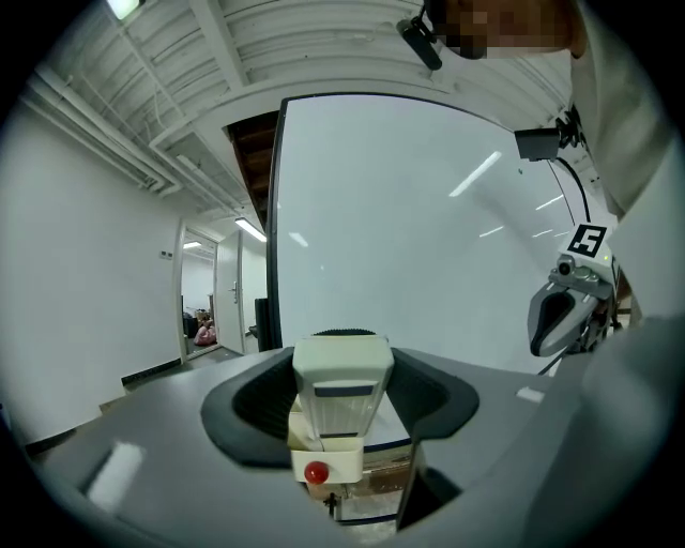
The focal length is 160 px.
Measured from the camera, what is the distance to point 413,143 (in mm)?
296

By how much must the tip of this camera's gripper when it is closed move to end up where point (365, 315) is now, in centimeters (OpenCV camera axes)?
(3.0, 1.4, 13.9)

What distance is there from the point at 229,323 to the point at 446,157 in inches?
123.24

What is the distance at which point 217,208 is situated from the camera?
2.169m

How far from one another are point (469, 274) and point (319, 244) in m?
0.283

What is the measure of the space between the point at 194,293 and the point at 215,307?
1051 mm

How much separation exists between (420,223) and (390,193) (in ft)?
0.258

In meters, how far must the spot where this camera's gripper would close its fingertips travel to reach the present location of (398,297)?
0.168

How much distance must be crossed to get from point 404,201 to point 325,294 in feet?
0.722

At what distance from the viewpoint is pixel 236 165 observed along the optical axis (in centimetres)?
144.2

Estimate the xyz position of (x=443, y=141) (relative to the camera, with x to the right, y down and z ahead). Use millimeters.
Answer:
(259, -332, 301)

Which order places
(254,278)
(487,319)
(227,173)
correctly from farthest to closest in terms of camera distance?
1. (254,278)
2. (227,173)
3. (487,319)

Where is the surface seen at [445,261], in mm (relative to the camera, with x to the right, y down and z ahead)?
(188, -20, 261)

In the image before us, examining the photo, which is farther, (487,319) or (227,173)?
(227,173)

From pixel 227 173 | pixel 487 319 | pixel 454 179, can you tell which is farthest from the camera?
pixel 227 173

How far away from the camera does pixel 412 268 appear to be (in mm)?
259

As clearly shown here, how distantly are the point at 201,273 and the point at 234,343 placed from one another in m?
2.104

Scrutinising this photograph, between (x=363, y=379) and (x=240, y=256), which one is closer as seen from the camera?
(x=363, y=379)

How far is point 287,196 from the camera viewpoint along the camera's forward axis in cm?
27.5

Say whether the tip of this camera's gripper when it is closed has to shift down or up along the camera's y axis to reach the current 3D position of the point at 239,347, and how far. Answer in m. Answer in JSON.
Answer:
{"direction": "down", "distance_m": 1.134}

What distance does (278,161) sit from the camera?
11.33 inches

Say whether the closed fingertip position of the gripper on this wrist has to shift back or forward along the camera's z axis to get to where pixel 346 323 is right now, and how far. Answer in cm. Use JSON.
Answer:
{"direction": "forward", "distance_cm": 13.8}

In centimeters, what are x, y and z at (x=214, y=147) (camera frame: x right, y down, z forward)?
(-127.3, -126.5, 111.9)

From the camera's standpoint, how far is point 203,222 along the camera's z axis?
2.220m

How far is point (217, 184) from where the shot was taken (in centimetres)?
167.0

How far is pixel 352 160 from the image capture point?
0.286 metres

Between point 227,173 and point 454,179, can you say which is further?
point 227,173
